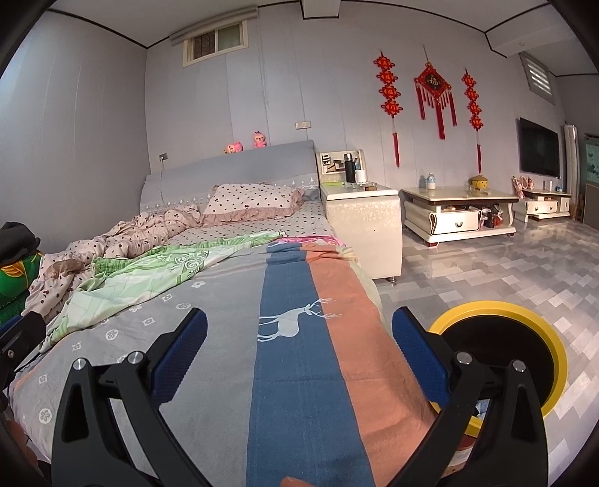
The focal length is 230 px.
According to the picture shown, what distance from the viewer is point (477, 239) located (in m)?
1.875

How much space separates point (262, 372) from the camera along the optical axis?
0.315 meters

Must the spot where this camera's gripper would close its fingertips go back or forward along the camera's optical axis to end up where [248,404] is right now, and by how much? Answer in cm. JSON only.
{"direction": "forward", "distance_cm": 12.4}

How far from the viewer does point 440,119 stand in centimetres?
206.0

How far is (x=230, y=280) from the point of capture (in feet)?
2.189

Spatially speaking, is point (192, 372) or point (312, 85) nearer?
point (192, 372)

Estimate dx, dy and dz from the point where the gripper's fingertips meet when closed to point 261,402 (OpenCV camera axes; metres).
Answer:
(-0.054, 0.180, 0.126)

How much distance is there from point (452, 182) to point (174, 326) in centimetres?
297.8

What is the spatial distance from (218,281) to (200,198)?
166.0cm

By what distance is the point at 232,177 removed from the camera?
2.084 meters

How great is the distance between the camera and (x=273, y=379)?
11.71 inches

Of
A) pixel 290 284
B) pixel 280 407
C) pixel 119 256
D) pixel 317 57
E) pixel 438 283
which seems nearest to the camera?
pixel 280 407

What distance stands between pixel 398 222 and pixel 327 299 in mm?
1020

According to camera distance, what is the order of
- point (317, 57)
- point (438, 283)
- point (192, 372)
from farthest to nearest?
1. point (317, 57)
2. point (438, 283)
3. point (192, 372)

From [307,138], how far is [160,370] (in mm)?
2481

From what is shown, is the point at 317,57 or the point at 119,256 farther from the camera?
the point at 317,57

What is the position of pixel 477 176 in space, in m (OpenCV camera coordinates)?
(2.216, -0.837, 2.176)

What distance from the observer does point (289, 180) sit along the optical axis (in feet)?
6.667

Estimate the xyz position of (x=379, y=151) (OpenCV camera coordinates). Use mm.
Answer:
(849, -990, 2262)

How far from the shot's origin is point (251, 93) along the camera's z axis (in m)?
2.103

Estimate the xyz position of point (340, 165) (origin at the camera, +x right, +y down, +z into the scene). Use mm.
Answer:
(385, -750, 2103)

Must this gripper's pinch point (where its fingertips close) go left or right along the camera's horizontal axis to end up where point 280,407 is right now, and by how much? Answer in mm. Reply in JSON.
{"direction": "left", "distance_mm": 28}

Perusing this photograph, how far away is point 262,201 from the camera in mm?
1726

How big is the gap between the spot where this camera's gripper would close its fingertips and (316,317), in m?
0.317

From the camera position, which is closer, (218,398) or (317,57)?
(218,398)

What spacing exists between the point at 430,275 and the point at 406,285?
9.14 inches

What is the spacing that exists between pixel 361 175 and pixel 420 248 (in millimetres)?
860
